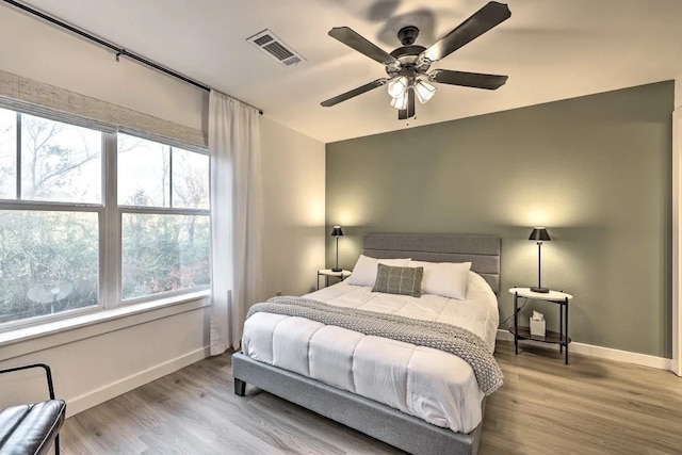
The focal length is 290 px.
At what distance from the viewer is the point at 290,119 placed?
3.82 meters

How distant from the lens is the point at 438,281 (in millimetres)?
3129

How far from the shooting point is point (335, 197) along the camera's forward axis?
4.83 m

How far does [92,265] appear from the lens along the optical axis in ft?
7.61

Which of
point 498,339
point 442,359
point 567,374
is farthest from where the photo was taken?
point 498,339

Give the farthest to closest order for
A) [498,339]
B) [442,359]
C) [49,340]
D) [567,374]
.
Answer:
[498,339]
[567,374]
[49,340]
[442,359]

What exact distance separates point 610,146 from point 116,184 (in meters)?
4.70

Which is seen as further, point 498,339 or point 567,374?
point 498,339

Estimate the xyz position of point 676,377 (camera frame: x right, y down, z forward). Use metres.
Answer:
(2.99, 1.34, 2.59)

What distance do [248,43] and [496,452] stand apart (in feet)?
10.6

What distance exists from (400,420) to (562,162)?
317 centimetres

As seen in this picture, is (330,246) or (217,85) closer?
(217,85)

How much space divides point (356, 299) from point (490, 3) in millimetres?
2413

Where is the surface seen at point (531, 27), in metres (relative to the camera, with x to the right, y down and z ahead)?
(1.31, -1.38, 2.01)

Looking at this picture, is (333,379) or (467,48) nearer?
(333,379)

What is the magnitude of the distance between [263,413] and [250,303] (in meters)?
1.41

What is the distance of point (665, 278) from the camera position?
2.76 m

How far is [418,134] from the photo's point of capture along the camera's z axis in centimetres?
406

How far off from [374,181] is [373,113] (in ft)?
3.65

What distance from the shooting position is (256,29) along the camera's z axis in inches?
81.0

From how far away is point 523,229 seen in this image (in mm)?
3389

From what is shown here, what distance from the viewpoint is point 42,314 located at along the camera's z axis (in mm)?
2082

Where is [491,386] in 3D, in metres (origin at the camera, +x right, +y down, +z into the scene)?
(0.84, 0.88, 1.62)
